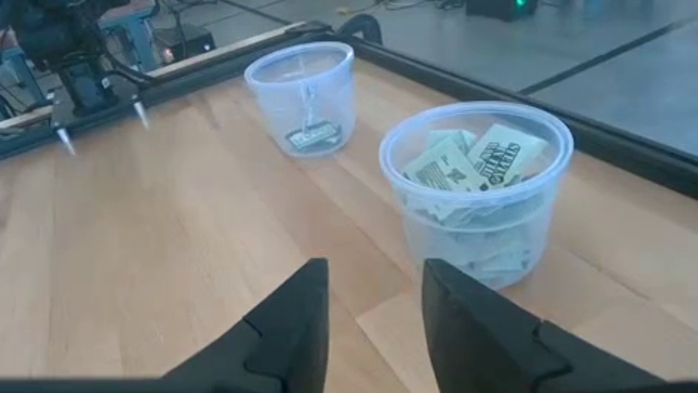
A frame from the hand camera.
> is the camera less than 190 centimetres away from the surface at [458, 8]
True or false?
False
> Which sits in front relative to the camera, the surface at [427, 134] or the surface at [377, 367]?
surface at [377, 367]
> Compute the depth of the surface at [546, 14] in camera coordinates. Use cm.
319.9
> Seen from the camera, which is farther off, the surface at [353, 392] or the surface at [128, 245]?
surface at [128, 245]
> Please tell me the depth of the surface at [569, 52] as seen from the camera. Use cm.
264.1
